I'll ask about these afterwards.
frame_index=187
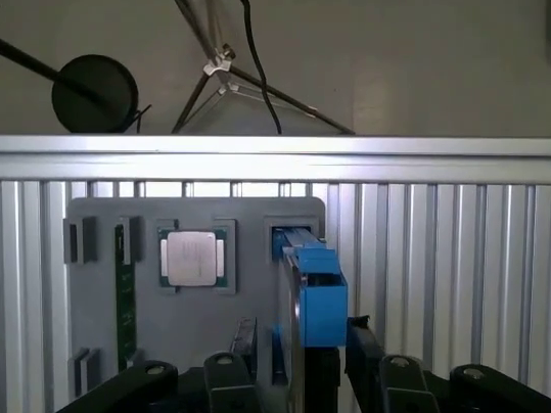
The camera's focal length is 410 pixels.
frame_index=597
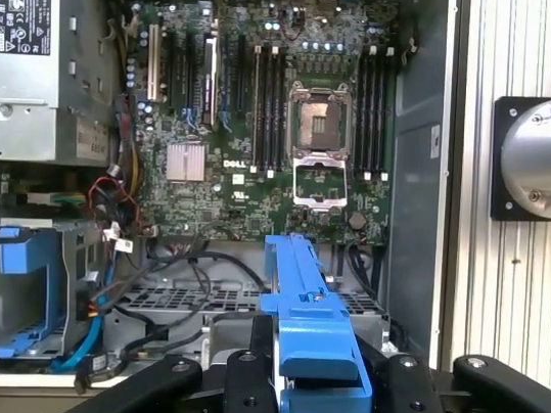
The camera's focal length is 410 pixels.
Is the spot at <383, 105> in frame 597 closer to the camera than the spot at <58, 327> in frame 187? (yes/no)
no

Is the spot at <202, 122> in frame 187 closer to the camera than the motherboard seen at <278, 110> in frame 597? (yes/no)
no

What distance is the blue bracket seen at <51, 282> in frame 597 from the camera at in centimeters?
39.4

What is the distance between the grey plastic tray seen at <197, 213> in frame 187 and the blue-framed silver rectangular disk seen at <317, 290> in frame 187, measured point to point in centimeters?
18.6

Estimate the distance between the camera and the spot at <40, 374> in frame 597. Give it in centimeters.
34.0

